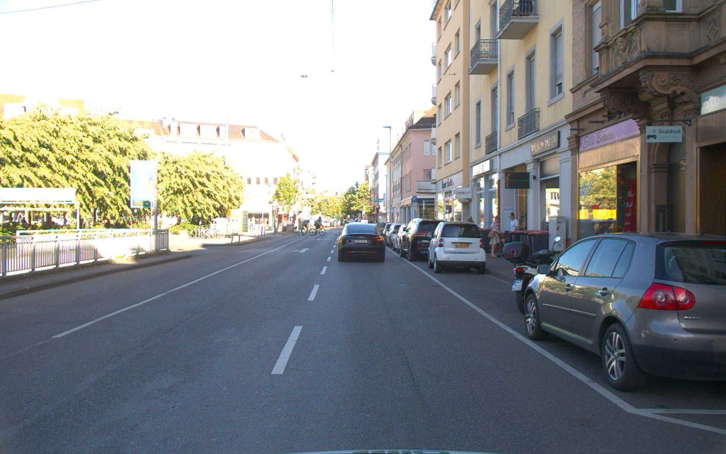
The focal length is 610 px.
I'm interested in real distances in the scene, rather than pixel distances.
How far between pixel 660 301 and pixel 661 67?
826cm

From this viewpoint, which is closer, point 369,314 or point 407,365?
point 407,365

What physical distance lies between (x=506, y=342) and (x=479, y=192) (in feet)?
87.2

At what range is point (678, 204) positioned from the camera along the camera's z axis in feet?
45.4

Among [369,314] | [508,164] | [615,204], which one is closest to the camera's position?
[369,314]

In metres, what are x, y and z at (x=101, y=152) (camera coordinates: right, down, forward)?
(-15.68, -3.95, 35.80)

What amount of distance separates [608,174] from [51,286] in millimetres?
15984

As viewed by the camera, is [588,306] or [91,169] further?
[91,169]

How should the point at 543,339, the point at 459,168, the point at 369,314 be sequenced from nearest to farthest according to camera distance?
the point at 543,339, the point at 369,314, the point at 459,168

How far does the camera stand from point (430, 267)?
20.6 metres

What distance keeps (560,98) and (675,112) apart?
7.12 metres

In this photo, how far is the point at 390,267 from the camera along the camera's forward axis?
67.5 feet

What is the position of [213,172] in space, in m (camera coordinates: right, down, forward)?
(-13.33, -4.17, 52.23)

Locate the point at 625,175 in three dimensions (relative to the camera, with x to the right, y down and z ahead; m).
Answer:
(7.19, -1.27, 17.09)

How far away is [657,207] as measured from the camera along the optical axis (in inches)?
551

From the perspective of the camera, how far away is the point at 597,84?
1439cm

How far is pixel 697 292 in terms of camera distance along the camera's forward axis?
5.45 metres

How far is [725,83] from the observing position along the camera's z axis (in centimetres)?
1135

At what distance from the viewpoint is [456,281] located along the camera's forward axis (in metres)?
16.1

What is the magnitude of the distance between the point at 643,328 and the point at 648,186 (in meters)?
9.65

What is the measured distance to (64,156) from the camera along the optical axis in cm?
3376

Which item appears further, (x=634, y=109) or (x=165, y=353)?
(x=634, y=109)

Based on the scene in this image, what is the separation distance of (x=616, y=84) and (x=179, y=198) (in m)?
40.5
